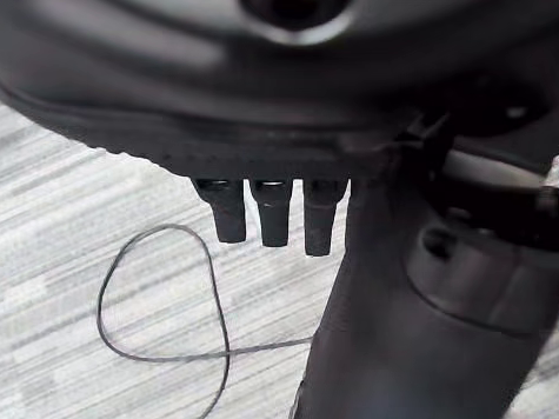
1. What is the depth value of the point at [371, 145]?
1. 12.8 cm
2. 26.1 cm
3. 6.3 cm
3. 6.3 cm
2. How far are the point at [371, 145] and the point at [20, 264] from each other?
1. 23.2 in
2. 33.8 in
2. 33.8 in
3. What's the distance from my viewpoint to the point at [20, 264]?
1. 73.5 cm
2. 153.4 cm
1. 73.5 cm
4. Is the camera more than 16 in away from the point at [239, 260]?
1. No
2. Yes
2. Yes
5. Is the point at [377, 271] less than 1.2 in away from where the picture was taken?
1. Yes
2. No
2. No
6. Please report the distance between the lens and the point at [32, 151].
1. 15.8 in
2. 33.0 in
2. 33.0 in
